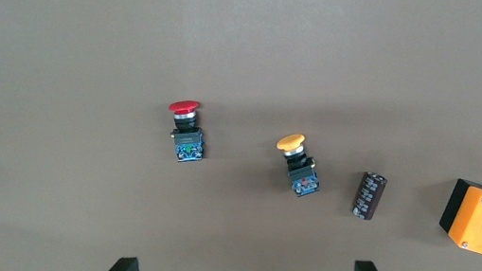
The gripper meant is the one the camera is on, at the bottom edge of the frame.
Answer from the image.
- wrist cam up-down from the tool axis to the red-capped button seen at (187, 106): 61 mm up
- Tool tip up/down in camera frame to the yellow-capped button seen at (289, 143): up
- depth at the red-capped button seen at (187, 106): 479 mm
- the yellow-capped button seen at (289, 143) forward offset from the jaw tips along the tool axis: 325 mm
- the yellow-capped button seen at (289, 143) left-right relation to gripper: right
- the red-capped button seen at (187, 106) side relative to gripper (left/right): left
